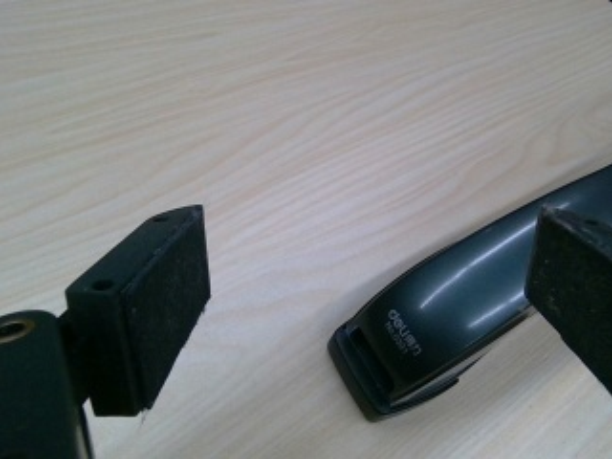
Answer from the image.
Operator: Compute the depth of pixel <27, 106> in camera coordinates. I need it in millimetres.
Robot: 291mm.
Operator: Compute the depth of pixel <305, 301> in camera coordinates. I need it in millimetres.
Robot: 226mm.
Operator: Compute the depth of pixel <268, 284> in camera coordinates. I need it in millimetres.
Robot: 231mm.
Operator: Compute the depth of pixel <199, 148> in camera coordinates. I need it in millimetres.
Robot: 283mm.
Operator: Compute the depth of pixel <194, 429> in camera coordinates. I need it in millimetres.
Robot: 188mm.
